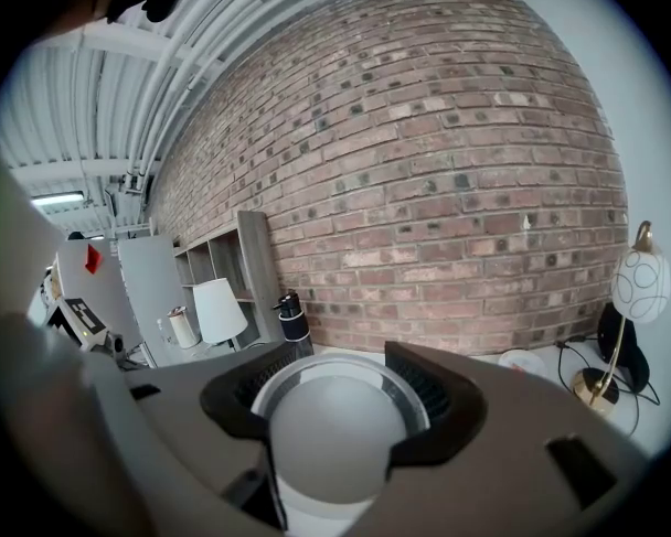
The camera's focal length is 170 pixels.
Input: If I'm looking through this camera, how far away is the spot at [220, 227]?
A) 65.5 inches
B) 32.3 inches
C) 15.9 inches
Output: B
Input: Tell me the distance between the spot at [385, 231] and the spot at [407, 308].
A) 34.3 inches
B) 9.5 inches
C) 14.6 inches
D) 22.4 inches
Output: B
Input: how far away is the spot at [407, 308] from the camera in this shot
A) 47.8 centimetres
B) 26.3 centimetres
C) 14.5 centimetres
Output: A
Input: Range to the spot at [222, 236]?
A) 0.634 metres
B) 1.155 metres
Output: A
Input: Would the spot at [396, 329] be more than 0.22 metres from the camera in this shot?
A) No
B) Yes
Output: B
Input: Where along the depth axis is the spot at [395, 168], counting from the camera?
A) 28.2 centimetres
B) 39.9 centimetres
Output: B
